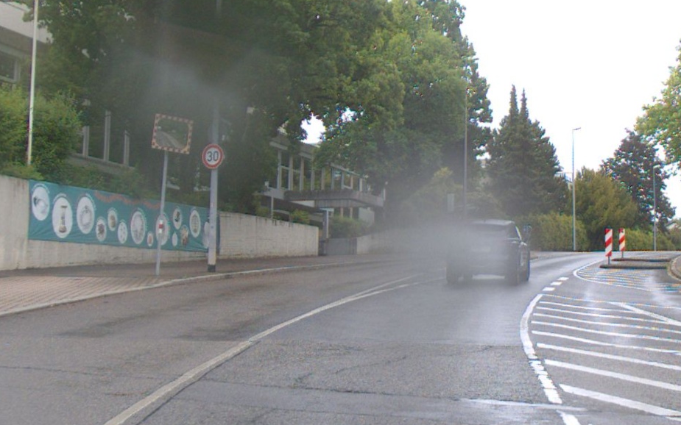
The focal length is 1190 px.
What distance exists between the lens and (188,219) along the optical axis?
38959 mm

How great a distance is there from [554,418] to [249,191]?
36775 millimetres

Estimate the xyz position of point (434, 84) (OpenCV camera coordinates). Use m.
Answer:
(4.88, -6.34, 61.42)

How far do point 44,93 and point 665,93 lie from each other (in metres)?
51.3

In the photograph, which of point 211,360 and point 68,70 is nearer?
point 211,360

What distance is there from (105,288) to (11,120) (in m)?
7.83

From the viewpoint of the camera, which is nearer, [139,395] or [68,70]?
[139,395]

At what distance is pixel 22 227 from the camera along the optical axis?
29897 mm

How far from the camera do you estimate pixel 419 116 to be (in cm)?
6186

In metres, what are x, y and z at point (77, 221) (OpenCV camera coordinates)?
(-7.04, 0.24, 32.31)

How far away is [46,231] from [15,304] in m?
11.8

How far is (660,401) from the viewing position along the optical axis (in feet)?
31.7

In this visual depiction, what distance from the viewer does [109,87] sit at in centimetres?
3660

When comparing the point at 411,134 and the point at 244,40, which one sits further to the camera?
the point at 411,134

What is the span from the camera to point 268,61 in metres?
34.0

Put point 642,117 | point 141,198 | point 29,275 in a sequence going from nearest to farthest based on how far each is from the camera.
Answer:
point 29,275 → point 141,198 → point 642,117

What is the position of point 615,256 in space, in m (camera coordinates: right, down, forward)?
(10.48, 1.62, 44.86)

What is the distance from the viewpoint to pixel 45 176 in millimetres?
31241

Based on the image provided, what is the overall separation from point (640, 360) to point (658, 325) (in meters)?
4.99

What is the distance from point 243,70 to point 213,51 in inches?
135

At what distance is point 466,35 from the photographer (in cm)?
7241

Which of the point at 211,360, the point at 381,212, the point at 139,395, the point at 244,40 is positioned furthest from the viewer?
the point at 381,212

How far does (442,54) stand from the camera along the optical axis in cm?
6114
